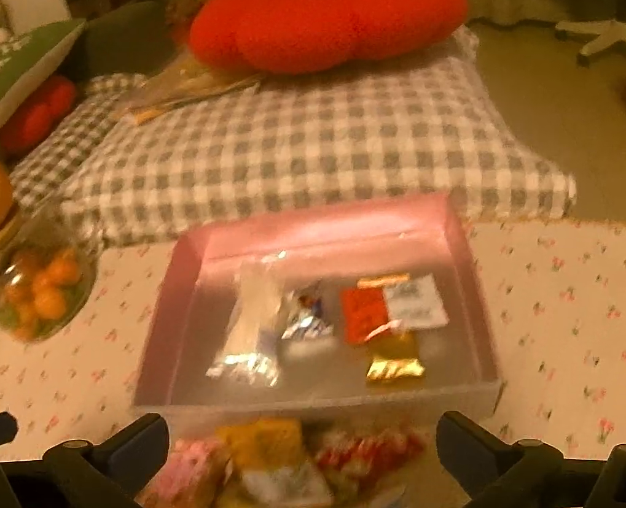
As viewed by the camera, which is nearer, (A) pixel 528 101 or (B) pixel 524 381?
(B) pixel 524 381

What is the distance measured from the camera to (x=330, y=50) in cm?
48.8

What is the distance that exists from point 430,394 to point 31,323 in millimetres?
419

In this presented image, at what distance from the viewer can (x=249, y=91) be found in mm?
588

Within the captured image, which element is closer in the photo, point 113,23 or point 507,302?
point 507,302

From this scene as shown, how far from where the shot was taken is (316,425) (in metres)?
0.289

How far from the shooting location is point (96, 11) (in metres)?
1.525

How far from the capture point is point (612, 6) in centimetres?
138.3

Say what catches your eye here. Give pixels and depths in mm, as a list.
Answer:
- red tomato pillow [333, 20]: 467 mm
- pink box [321, 229]: 435 mm
- checked cushion [303, 149]: 466 mm
- white packet [250, 327]: 361 mm

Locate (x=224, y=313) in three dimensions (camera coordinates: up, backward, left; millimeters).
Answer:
(-53, -408, 80)

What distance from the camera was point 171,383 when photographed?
354 mm

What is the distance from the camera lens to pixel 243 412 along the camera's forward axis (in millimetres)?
281

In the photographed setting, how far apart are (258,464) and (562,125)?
125.8cm

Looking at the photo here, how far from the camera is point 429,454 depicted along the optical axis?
0.278 m

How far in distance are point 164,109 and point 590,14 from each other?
1.878m

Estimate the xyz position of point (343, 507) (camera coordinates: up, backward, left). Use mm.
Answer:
(-149, -240, -19)

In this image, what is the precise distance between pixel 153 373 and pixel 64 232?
0.244 m
